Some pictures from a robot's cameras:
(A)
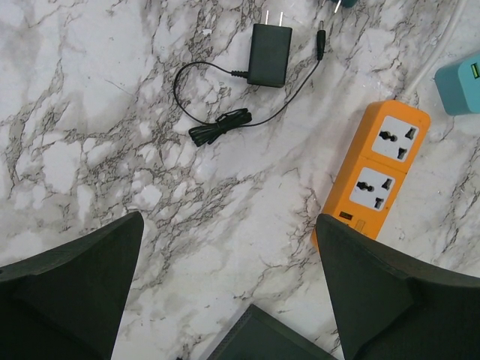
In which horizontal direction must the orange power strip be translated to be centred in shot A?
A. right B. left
B
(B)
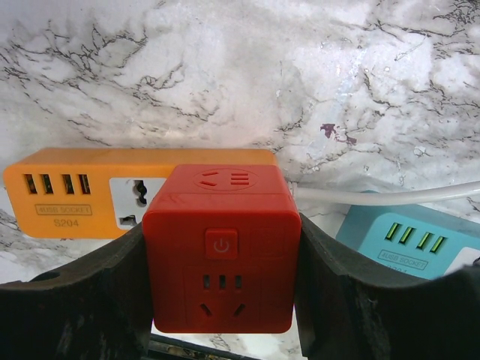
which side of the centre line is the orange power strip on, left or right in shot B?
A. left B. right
A
